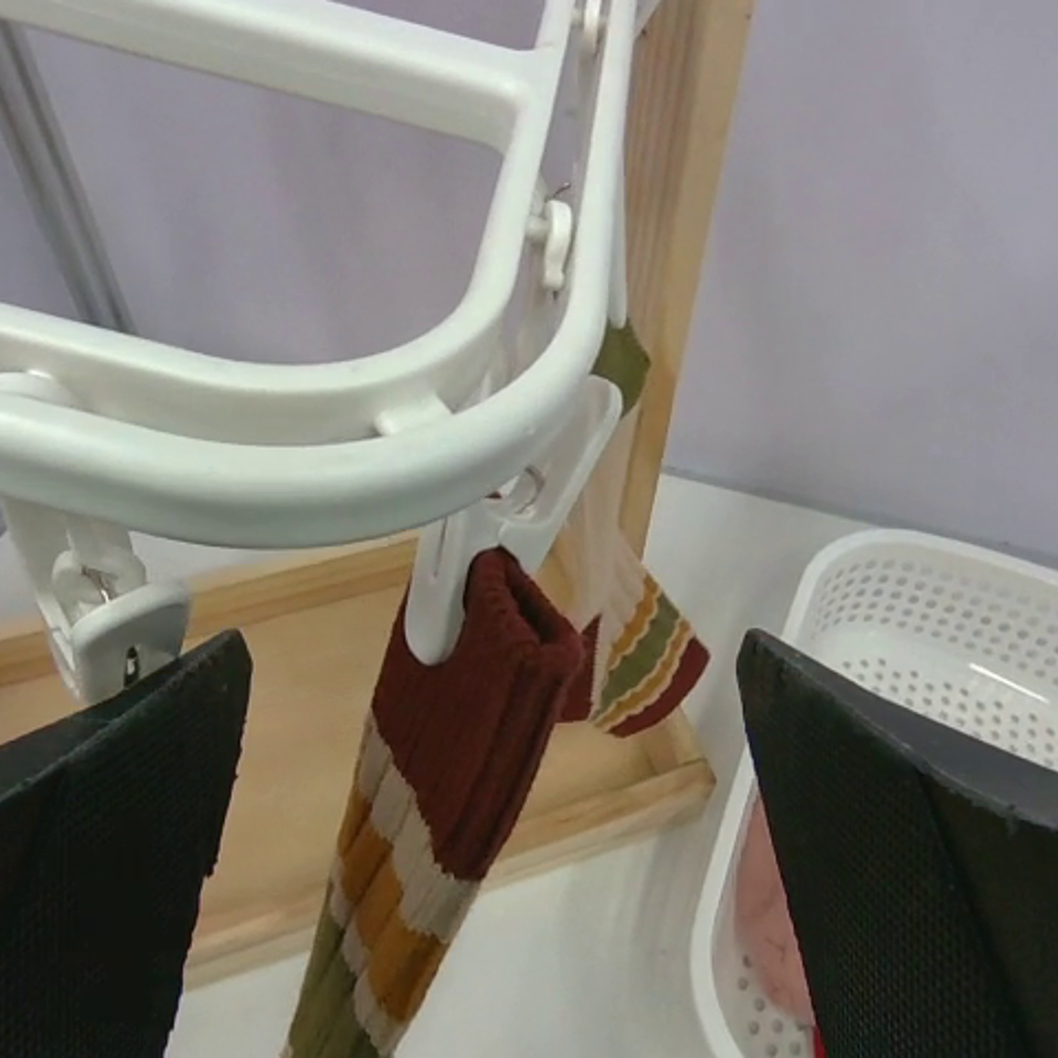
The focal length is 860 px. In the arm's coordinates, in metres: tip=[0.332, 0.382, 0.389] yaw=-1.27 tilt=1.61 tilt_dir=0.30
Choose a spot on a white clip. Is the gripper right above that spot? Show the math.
White clip: at (441, 578)
Spot straight below the gripper: (487, 651)
Gap right in the image ~ -0.007 m
Gap up in the image ~ 0.006 m
Image right, in the arm's axes = (cos(yaw), sin(yaw)) = (cos(-1.27), sin(-1.27)) = (0.296, -0.955)
Image up, in the arm's axes = (-sin(yaw), cos(yaw)) = (0.955, 0.296)
Move = gap right * image right + gap up * image up = -0.007 * (0.296, -0.955) + 0.006 * (0.955, 0.296) = (0.004, 0.008) m
New position = tip + move = (0.332, 0.382) + (0.004, 0.008) = (0.336, 0.390) m
Length of the move = sqrt(0.004**2 + 0.008**2) = 0.009 m
Lined up (within 0.02 m)? 0.009 < 0.02, so yes
